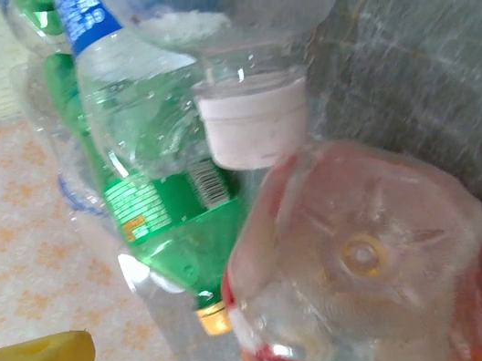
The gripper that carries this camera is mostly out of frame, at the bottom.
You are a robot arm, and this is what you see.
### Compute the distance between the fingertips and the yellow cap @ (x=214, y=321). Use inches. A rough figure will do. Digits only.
4

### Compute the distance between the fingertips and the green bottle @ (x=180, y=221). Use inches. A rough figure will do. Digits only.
3

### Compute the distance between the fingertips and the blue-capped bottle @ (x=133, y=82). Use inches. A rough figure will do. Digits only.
4

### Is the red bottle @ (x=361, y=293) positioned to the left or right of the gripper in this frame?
right

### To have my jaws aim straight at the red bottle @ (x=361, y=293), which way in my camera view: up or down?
up

